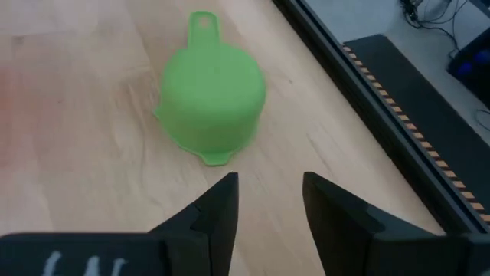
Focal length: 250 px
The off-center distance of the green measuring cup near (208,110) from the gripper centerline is 3.3 cm to the left.
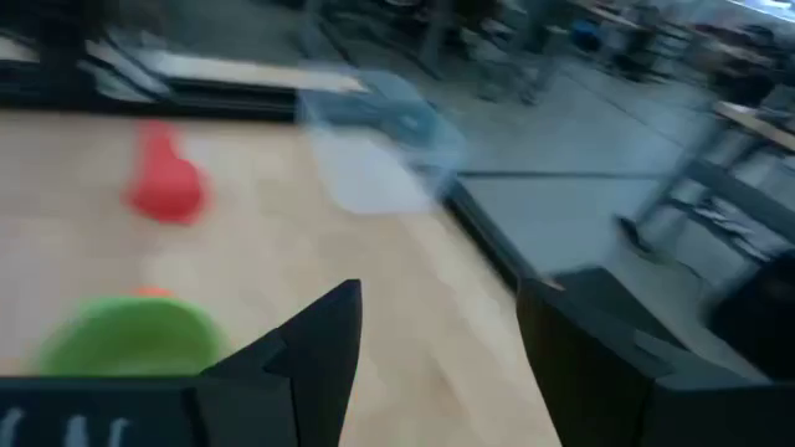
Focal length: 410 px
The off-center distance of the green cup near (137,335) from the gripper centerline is 14.6 cm to the left.
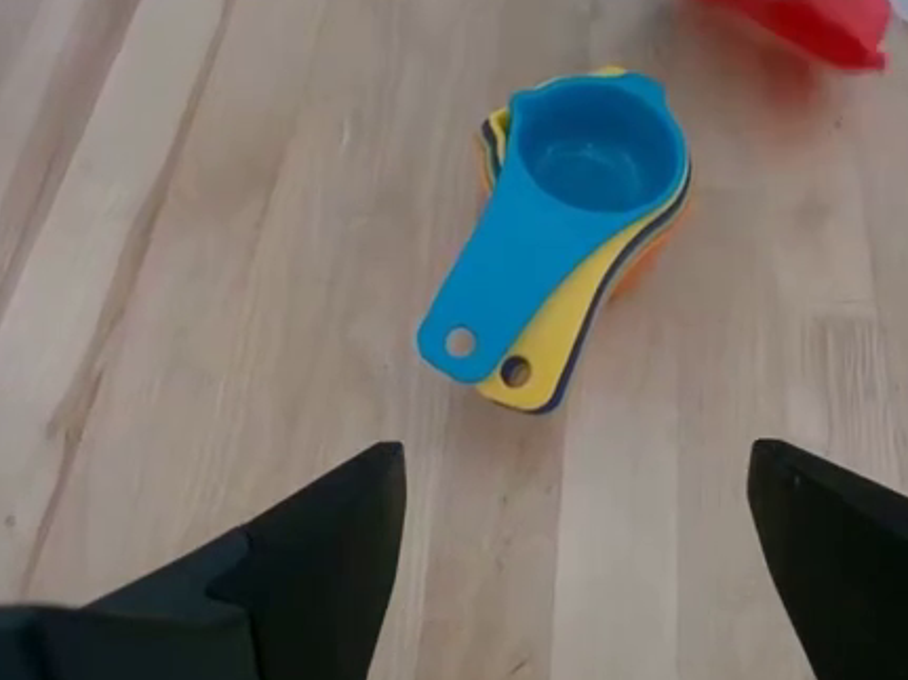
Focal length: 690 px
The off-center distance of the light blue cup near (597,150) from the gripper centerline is 2.4 cm to the right.
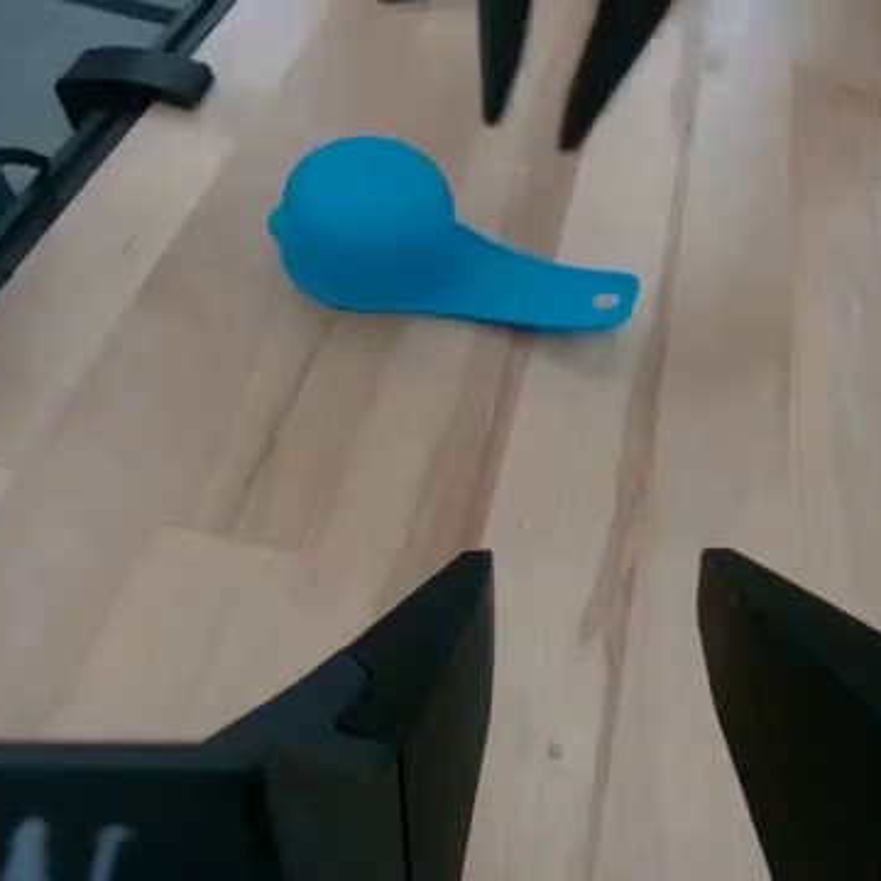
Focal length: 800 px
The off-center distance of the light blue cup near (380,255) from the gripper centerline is 5.6 cm to the left.
